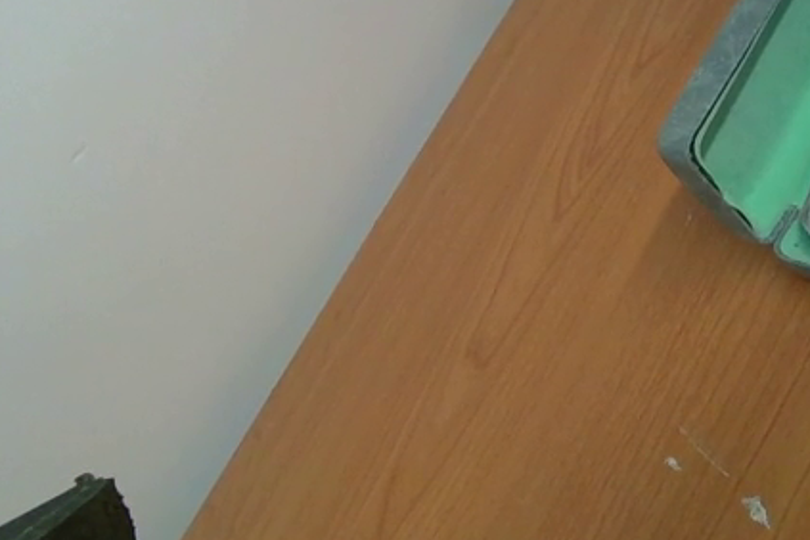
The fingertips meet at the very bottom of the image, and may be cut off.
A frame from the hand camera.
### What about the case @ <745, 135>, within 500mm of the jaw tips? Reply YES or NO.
YES.

